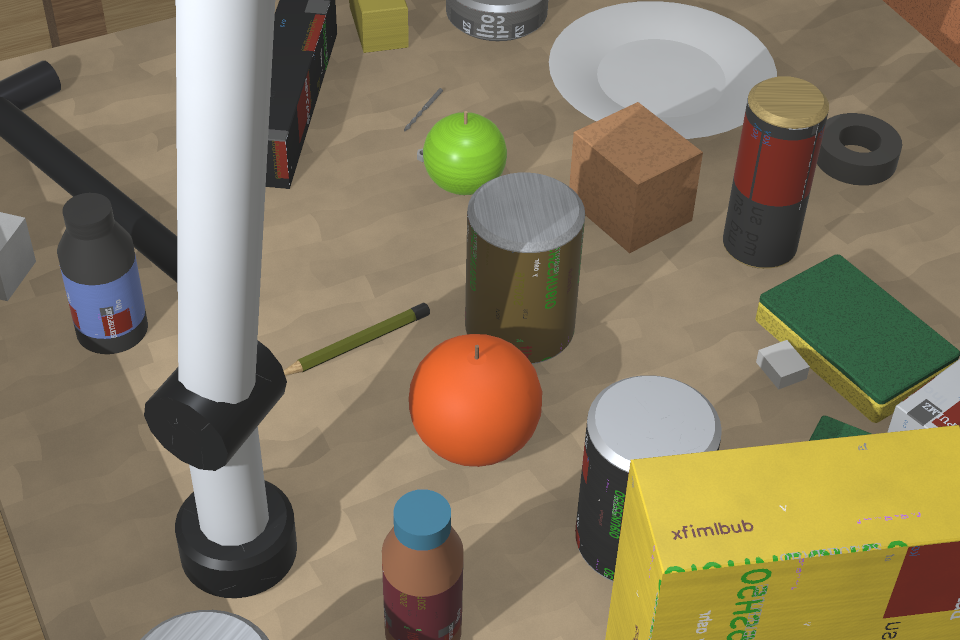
Input: Tell me the distance between the spot at x=489, y=1 and the can at x=774, y=171. I need it in mm.
Output: 336mm.
Input: Work out how far the can at x=774, y=171 is from the camera's viewpoint. I need it in mm.
Output: 1042mm.
Input: Nearer to camera: the block at x=380, y=24, or the sponge at x=855, y=335?
Output: The sponge.
Input: Estimate how far from the lens the box at x=296, y=80 is. I need it in mm.
Output: 1175mm.
